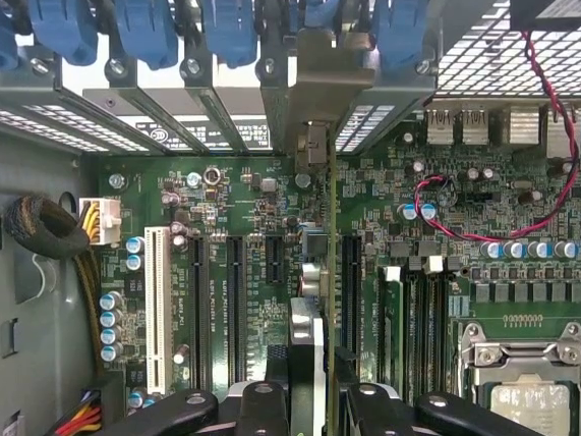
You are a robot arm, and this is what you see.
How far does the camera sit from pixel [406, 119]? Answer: From where the picture was taken, pixel [406, 119] is about 0.205 m away.
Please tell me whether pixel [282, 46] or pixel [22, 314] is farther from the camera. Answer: Of pixel [282, 46] and pixel [22, 314], the more distant from the viewpoint is pixel [22, 314].
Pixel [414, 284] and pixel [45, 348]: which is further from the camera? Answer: When pixel [414, 284] and pixel [45, 348] are compared by camera distance, the farther is pixel [414, 284].
